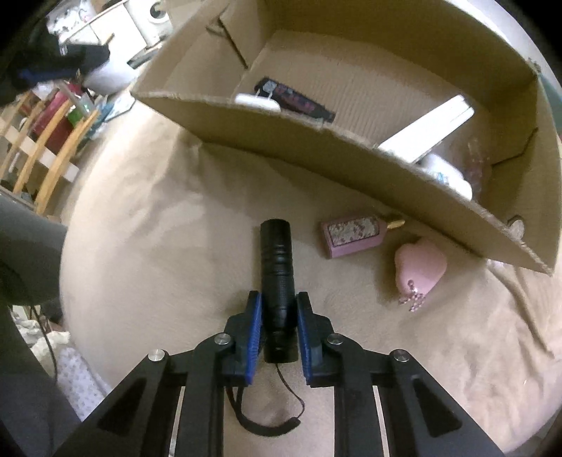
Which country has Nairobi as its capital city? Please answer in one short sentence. Nairobi is the capital of Kenya.
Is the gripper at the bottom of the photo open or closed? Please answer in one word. Closed
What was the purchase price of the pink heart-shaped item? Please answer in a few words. The photo cannot tell.
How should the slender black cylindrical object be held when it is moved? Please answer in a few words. Gently, around its middle.
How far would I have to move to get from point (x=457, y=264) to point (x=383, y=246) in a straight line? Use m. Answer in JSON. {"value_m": 0.076}
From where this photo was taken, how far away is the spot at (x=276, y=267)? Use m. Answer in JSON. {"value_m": 0.119}
